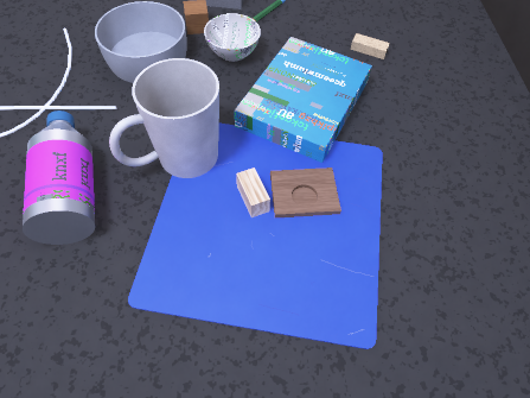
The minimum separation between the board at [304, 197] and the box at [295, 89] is 0.5 inches.
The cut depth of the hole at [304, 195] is 0.2 inches.
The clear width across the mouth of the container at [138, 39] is 4.6 inches.
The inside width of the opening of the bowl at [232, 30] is 3.0 inches.
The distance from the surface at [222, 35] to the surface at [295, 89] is 6.7 inches.
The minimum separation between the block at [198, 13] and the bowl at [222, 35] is 0.9 inches.
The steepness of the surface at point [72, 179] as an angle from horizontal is 40°.
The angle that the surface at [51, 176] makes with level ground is 5°.
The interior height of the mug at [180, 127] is 4.4 inches.
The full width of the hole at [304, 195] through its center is 1.2 inches.
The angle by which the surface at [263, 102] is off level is 0°.
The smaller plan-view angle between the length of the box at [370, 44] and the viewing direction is 69°.
